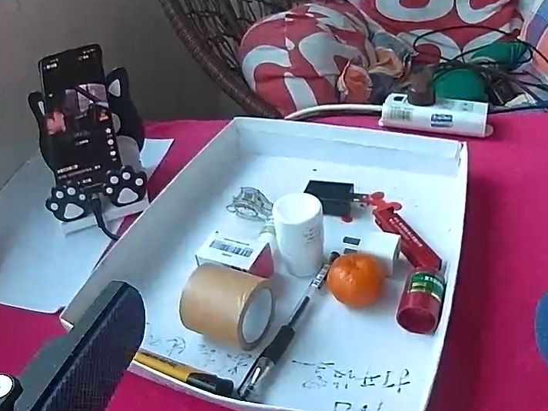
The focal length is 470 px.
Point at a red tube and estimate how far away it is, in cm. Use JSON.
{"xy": [420, 299], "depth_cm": 29.9}
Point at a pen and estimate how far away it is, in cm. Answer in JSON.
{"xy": [287, 335], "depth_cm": 30.5}
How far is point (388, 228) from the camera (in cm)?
38.9
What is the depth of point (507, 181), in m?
0.455
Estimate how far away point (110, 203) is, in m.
0.425
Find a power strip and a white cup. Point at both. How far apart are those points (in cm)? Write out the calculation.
Power strip: at (433, 113), depth ≈ 53.2 cm
White cup: at (297, 223), depth ≈ 32.9 cm
Offset across the image ≈ 16.9 cm
Depth offset = 53.2 − 32.9 = 20.3 cm
Straight-line distance = √(offset across the image² + depth offset²) = √(16.9² + 20.3²) = 26.4 cm
